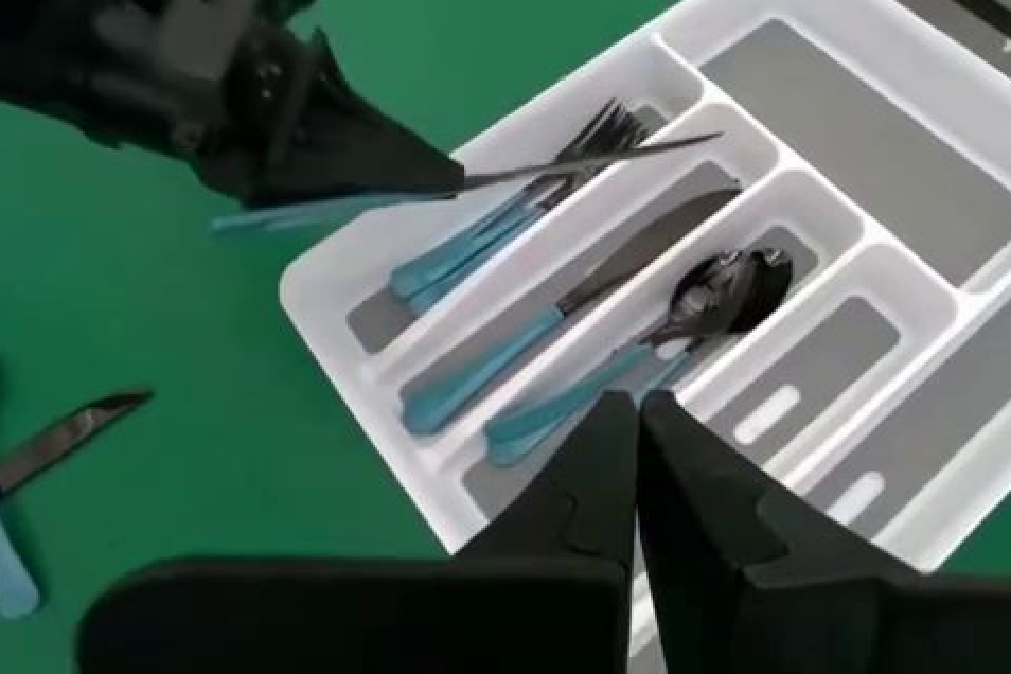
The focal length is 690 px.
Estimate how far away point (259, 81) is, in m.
0.24
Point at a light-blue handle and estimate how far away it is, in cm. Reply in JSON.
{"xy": [11, 581], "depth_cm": 33.8}
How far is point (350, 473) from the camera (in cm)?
35.6
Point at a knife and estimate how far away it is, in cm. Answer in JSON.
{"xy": [435, 401], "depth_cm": 36.2}
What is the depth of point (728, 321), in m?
0.36
